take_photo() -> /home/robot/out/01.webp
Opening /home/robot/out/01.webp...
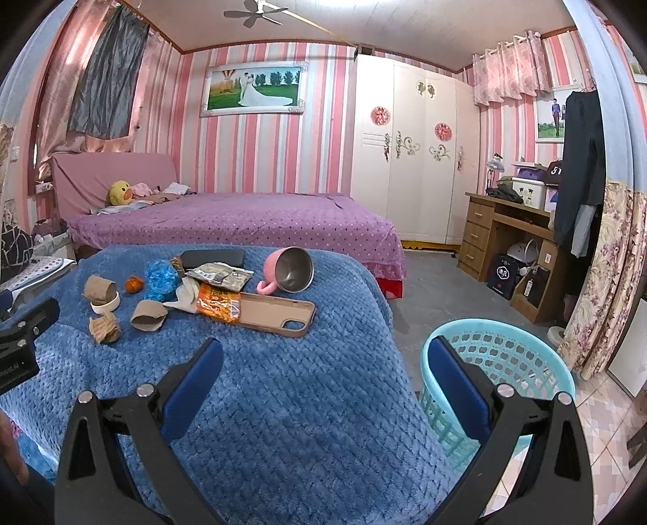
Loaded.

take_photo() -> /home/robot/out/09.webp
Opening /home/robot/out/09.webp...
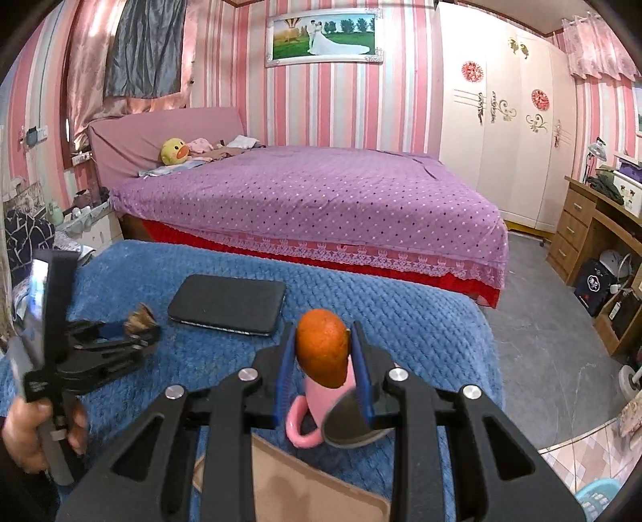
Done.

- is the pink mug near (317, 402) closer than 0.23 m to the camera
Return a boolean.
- true
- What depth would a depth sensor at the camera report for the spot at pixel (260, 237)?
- 0.97 m
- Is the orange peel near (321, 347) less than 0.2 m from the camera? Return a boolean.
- true
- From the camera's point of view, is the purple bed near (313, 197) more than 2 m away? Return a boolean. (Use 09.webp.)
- false
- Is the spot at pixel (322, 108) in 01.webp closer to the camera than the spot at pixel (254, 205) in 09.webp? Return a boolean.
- false
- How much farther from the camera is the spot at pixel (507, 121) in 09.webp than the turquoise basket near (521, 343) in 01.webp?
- 1.12 m
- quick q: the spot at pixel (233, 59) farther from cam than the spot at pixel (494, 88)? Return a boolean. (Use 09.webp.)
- true
